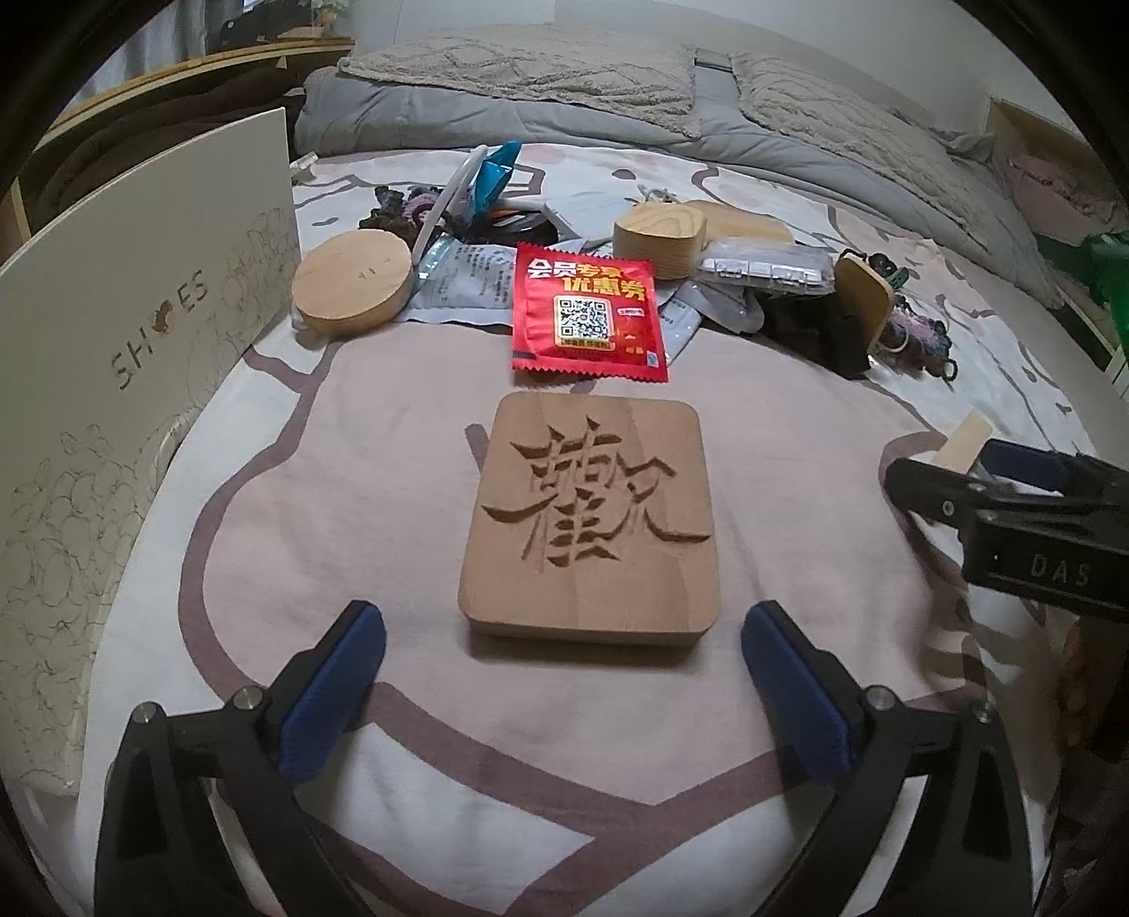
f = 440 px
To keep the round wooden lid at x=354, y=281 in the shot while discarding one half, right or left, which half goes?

right

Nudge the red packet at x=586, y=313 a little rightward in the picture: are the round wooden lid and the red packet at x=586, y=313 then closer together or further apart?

further apart

